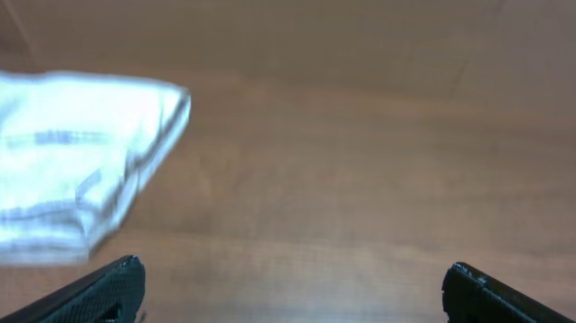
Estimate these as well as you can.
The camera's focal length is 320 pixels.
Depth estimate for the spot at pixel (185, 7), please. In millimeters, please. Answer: 537 millimeters.
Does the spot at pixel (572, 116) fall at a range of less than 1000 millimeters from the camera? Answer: Yes.
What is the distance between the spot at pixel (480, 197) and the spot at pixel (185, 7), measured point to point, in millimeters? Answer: 554 millimeters.
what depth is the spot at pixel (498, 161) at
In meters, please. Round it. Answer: 0.51 meters.
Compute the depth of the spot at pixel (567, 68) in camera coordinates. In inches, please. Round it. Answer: 24 inches.
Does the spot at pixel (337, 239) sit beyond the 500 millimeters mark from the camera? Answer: No.
